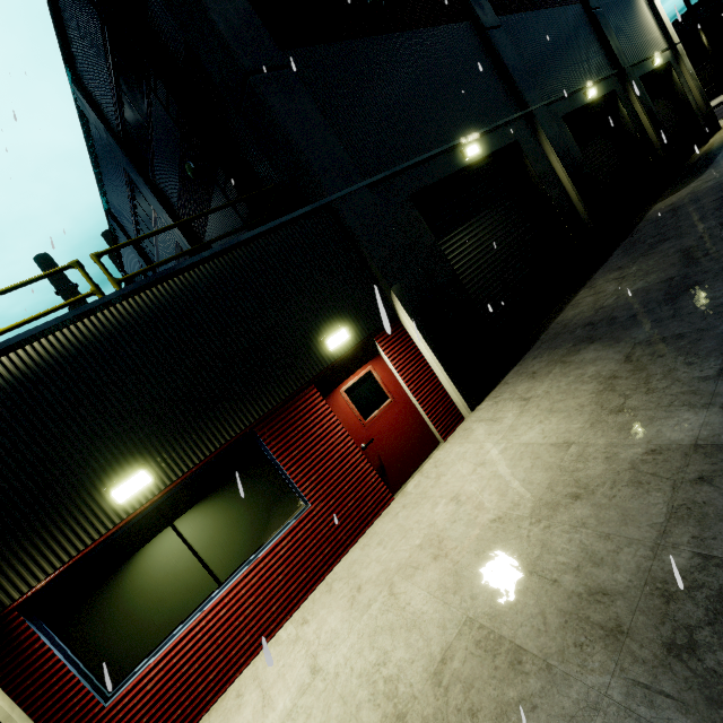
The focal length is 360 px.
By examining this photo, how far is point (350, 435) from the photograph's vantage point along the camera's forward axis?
6266 millimetres

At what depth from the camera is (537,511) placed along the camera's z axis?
13.3 feet

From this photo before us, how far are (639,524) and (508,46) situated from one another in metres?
13.1

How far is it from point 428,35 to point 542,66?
16.6ft

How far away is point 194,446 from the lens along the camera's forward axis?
5.02 meters

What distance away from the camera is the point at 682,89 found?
18.2m

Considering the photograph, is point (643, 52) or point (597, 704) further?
point (643, 52)

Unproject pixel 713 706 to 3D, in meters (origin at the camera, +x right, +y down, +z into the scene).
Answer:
(1.99, 1.95, 2.05)

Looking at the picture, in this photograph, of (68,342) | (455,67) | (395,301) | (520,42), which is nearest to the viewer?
(68,342)

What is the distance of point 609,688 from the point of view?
2.38 meters

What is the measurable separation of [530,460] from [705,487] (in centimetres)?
189

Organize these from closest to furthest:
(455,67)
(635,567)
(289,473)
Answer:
(635,567)
(289,473)
(455,67)

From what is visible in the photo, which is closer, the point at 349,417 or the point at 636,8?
the point at 349,417

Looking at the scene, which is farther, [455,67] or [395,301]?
[455,67]

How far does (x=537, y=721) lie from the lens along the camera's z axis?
2.46 meters

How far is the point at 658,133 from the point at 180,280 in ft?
63.7

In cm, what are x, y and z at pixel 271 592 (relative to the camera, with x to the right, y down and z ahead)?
(-127, 327, 512)

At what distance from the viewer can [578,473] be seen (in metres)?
4.15

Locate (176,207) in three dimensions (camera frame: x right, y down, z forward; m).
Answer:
(-6.42, -5.36, 12.56)

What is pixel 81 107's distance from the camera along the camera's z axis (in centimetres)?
1306

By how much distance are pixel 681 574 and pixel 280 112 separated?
8095mm

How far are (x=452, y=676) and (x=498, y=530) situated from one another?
5.04 ft

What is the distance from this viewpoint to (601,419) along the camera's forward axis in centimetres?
473
